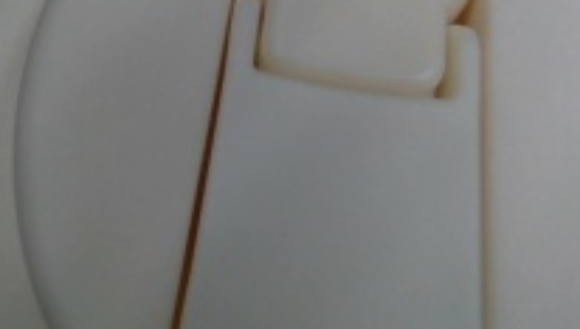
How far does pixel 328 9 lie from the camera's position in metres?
0.06

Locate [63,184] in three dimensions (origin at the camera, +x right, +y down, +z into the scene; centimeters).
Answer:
(-2.1, 0.2, 5.6)

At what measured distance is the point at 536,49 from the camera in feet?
0.21

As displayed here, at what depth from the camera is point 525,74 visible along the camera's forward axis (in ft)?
0.21

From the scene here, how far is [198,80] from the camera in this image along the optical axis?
60 mm

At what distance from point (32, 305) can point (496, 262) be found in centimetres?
4.4

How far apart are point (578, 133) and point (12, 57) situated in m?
0.06

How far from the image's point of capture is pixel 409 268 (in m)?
0.06

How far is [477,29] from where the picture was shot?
0.215 ft

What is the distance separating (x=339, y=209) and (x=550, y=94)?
0.083 ft

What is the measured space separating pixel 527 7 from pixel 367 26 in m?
0.02

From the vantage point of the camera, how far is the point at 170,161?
57mm

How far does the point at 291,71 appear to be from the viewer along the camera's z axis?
2.37 inches

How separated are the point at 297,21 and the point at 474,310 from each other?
3.2 centimetres

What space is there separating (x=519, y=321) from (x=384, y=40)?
29mm

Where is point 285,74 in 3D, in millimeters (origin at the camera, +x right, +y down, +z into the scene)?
(-1, -9, 60)

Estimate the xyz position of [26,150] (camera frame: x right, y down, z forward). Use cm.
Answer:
(-2.5, -0.1, 5.7)

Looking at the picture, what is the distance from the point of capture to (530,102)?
6.3 cm
